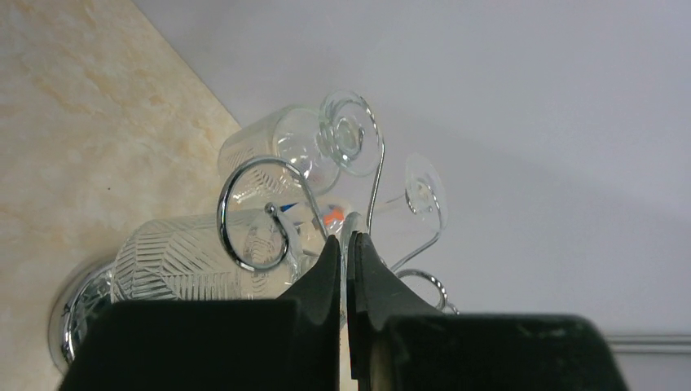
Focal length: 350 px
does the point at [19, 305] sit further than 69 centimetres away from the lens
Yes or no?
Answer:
no
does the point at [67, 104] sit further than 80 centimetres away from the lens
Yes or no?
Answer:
no
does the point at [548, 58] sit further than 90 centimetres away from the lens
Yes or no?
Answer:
no
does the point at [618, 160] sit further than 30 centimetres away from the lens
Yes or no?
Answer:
yes
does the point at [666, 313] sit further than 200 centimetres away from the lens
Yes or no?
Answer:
no
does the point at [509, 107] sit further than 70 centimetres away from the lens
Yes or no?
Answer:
no
